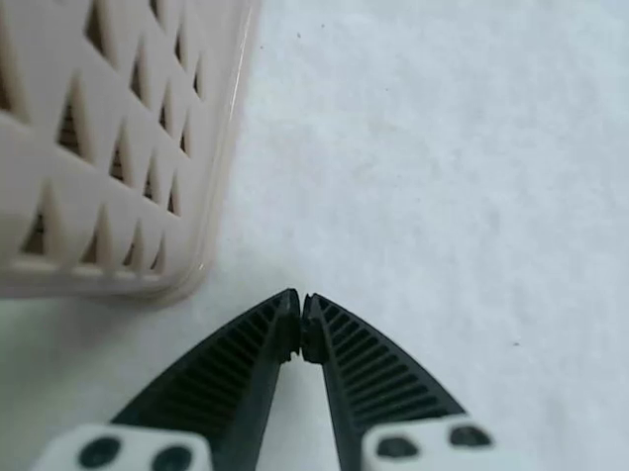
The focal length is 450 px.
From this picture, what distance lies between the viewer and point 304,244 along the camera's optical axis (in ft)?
0.459

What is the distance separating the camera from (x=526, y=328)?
0.450ft

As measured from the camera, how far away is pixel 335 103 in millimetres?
145

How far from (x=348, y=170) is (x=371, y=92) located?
2.7 cm

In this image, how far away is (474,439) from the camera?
0.075 m

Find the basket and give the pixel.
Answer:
[118, 145]

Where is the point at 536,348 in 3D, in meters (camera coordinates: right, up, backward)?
(0.068, -0.035, -0.136)

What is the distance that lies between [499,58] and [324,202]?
0.074 metres

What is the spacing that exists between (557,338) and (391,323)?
0.167ft

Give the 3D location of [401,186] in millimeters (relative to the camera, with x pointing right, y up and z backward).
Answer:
(28, 16, -142)

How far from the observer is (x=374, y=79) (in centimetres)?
14.5

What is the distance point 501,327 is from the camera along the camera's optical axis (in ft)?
0.449

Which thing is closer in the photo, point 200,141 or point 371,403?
point 371,403

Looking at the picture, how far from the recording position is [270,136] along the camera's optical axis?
0.144 metres

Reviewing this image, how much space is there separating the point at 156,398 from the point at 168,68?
2.86 inches

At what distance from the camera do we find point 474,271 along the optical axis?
5.47 inches

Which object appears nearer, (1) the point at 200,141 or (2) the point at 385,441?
(2) the point at 385,441
